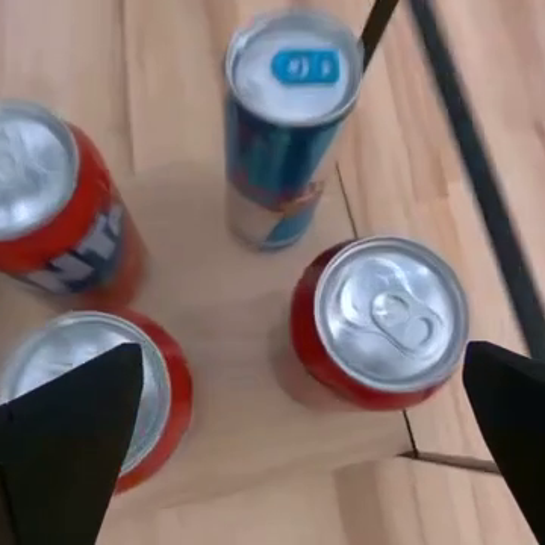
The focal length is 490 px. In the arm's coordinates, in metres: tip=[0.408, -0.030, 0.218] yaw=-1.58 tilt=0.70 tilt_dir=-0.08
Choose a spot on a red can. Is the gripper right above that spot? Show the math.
Red can: at (18, 186)
Going straight down, the gripper lands at: (263, 410)
Offset right in the picture ≈ -0.095 m
Offset up in the picture ≈ 0.068 m
Picture right, in the arm's axes = (cos(yaw), sin(yaw)) = (cos(-1.58), sin(-1.58)) = (-0.009, -1.000)
Picture up, in the arm's axes = (-sin(yaw), cos(yaw)) = (1.000, -0.009)
Move = offset right × picture right + offset up × picture up = -0.095 × (-0.009, -1.000) + 0.068 × (1.000, -0.009) = (0.069, 0.094) m
New position = tip + move = (0.408, -0.030) + (0.069, 0.094) = (0.477, 0.064) m
Length of the move = √(0.069² + 0.094²) = 0.117 m
Lined up (within 0.02 m)? 0.117 ≥ 0.02, so no
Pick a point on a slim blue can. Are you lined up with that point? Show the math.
Slim blue can: at (294, 58)
Going straight down, the gripper lands at: (263, 410)
Offset right in the picture ≈ 0.003 m
Offset up in the picture ≈ 0.117 m
Picture right, in the arm's axes = (cos(yaw), sin(yaw)) = (cos(-1.58), sin(-1.58)) = (-0.009, -1.000)
Picture up, in the arm's axes = (-sin(yaw), cos(yaw)) = (1.000, -0.009)
Move = offset right × picture right + offset up × picture up = 0.003 × (-0.009, -1.000) + 0.117 × (1.000, -0.009) = (0.117, -0.004) m
New position = tip + move = (0.408, -0.030) + (0.117, -0.004) = (0.525, -0.034) m
Length of the move = √(0.117² + (-0.004)²) = 0.117 m
Lined up (within 0.02 m)? 0.117 ≥ 0.02, so no
